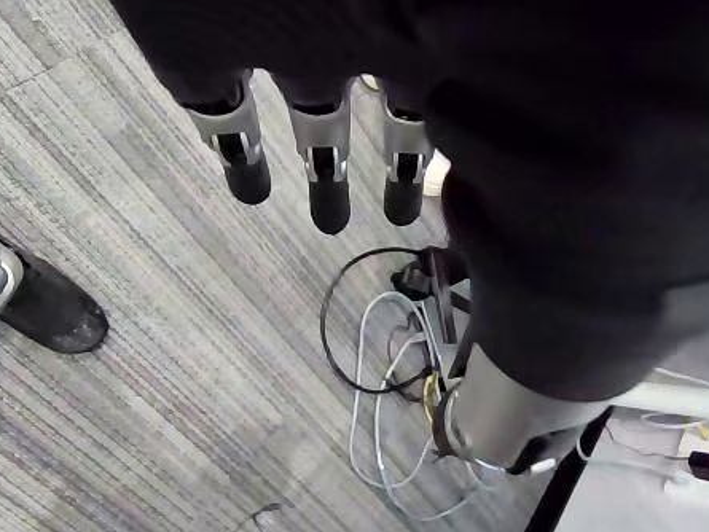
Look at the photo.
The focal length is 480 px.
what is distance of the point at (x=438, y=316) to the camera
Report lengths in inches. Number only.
28.2

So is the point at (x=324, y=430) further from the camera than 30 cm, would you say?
yes

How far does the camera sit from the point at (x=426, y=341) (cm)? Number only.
73.7

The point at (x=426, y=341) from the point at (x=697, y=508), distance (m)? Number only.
0.499

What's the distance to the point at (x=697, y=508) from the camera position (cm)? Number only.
69.8

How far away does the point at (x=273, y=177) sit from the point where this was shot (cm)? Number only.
65.5

